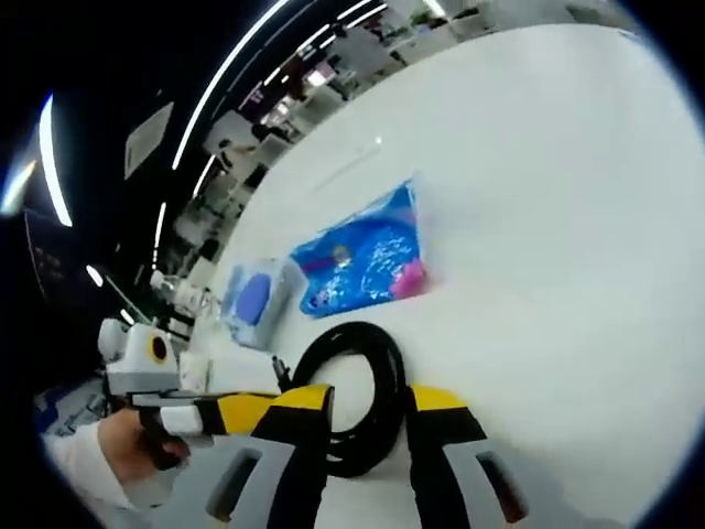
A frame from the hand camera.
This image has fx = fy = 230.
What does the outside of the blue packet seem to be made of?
It seems to be made of shiny, flexible plastic.
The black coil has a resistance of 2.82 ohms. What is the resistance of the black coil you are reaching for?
The black coil's resistance is 2.82 ohms.
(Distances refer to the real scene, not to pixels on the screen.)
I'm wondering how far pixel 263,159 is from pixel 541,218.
3000 mm.
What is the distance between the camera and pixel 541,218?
111 mm.
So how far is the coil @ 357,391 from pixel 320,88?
2497 mm.
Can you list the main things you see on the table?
I see a coiled black cable, a shiny blue packet with pink on it, and a clear packet with a blue oval.
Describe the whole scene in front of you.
My gripper fingers, with yellow tips, are at a black coil on a white tabletop, with a couple of plastic packets beyond it. To the left, a hand is near another device with a white and yellow body. Behind the table is a dim indoor space with long ceiling lights and what look like office desks.
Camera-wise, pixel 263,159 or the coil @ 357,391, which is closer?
The coil @ 357,391.
